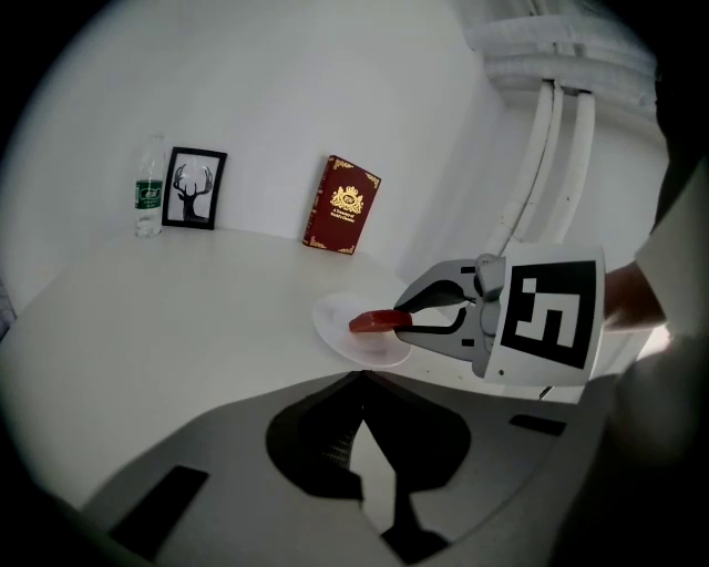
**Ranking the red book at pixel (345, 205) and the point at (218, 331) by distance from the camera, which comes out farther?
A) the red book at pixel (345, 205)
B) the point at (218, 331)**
A)

